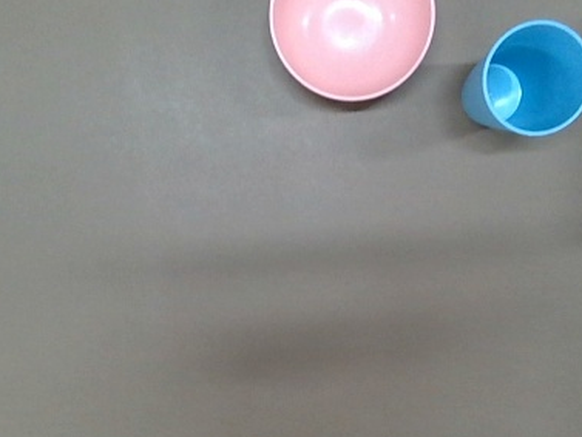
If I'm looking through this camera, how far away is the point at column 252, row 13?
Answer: 0.554m
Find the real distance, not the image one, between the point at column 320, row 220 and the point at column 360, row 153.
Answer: 0.072m
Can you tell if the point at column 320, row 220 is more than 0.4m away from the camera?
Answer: Yes
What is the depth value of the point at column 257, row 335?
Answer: 0.578m
